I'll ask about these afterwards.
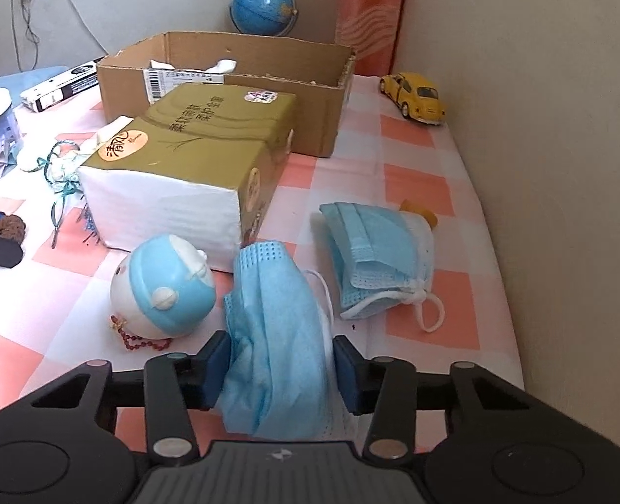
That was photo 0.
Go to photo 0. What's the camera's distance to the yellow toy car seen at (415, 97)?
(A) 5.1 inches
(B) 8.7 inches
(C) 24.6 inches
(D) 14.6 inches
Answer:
(D) 14.6 inches
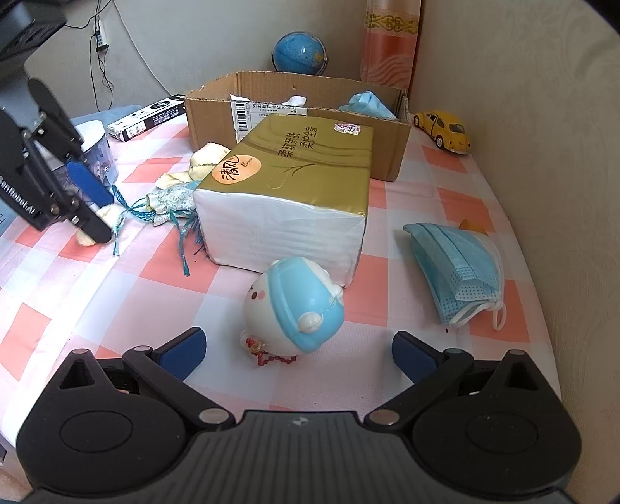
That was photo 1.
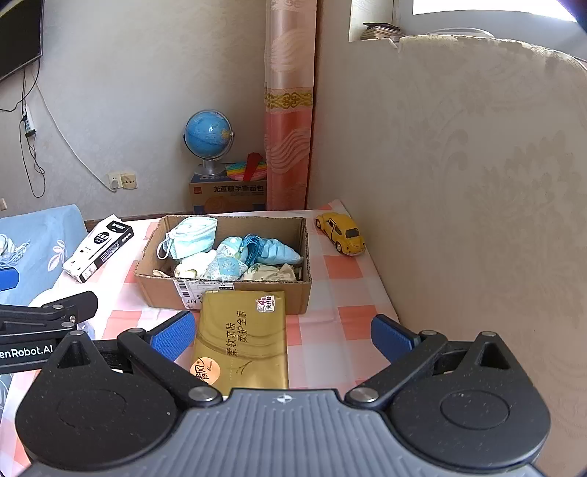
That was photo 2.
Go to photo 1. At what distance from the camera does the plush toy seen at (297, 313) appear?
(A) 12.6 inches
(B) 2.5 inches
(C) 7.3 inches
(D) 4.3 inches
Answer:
(D) 4.3 inches
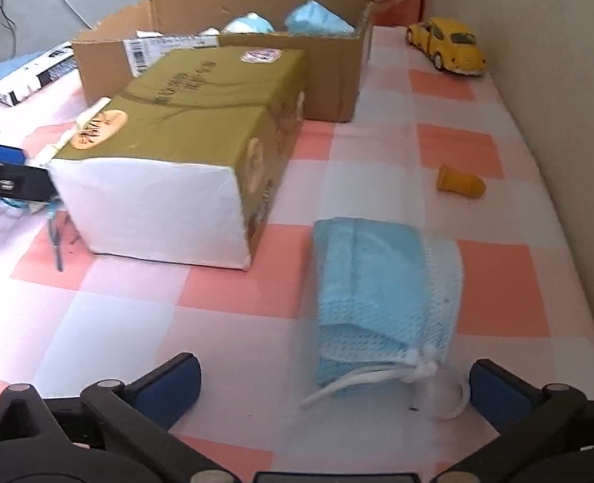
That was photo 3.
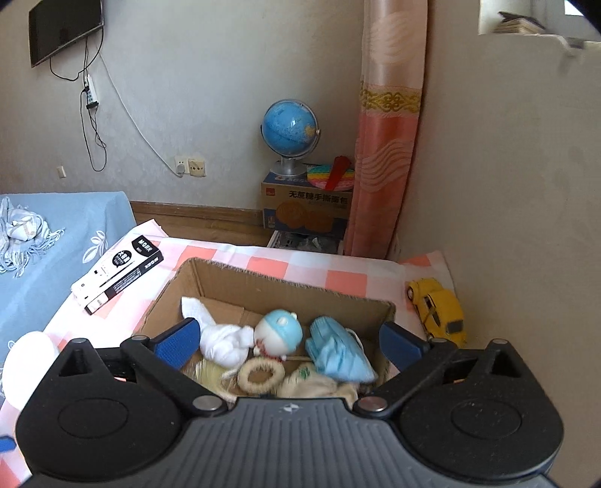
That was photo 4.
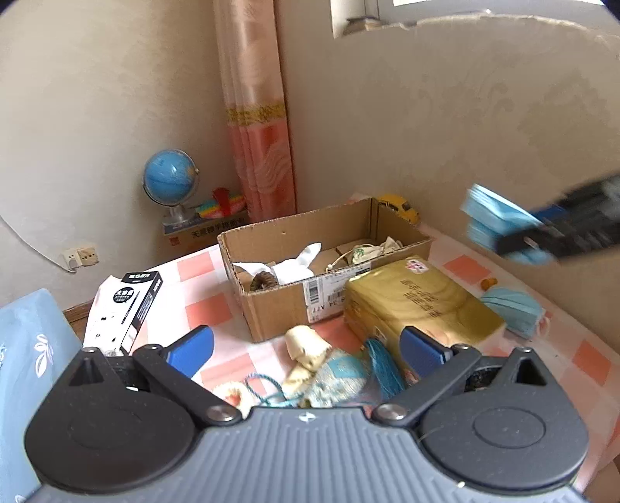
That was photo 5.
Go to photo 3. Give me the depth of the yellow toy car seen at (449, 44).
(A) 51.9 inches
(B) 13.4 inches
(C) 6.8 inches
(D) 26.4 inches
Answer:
(B) 13.4 inches
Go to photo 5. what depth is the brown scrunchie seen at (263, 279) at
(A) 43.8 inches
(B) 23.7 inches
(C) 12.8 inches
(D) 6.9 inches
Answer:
(C) 12.8 inches
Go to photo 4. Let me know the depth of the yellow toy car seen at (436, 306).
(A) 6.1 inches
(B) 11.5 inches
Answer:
(B) 11.5 inches
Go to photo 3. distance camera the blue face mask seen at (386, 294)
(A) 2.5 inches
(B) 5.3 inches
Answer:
(B) 5.3 inches
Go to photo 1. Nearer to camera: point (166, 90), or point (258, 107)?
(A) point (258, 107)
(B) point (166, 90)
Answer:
(A) point (258, 107)
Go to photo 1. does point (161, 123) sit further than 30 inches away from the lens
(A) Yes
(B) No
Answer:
(B) No
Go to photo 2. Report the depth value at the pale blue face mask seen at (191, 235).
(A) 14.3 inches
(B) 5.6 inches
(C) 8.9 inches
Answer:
(A) 14.3 inches
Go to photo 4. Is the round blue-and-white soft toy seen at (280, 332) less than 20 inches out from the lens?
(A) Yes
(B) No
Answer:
(A) Yes
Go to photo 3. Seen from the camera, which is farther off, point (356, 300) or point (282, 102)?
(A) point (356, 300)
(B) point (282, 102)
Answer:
(B) point (282, 102)
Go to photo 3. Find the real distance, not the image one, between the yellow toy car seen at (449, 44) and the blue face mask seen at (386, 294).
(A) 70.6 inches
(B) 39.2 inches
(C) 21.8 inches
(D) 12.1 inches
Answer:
(D) 12.1 inches
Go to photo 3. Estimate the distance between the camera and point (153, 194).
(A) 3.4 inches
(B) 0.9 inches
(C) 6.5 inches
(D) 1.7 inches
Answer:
(C) 6.5 inches
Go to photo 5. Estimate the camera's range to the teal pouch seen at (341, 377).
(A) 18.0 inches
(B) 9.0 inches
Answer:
(B) 9.0 inches
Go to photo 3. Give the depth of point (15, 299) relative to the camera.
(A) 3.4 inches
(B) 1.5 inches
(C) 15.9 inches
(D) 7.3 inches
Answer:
(D) 7.3 inches
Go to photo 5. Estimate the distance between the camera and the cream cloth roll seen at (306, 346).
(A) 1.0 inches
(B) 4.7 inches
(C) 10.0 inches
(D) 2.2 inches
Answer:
(C) 10.0 inches
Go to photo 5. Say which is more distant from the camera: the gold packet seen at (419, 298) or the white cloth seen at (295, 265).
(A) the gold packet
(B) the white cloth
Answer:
(B) the white cloth
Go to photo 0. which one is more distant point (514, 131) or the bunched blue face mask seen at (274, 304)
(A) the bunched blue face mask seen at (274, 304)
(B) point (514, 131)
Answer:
(B) point (514, 131)
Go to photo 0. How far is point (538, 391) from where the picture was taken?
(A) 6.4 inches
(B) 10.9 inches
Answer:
(A) 6.4 inches
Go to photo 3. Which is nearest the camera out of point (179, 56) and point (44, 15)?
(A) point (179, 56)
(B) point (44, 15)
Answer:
(A) point (179, 56)
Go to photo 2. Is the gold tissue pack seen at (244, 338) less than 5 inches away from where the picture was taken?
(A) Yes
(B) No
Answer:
(B) No
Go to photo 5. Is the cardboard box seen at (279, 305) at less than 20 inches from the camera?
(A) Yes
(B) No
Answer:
(A) Yes
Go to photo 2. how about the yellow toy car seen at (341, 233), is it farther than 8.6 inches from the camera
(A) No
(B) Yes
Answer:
(B) Yes
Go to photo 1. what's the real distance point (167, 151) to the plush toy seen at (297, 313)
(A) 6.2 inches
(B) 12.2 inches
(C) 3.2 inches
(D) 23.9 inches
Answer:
(B) 12.2 inches
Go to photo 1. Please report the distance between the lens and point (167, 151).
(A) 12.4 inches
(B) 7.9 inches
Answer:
(A) 12.4 inches
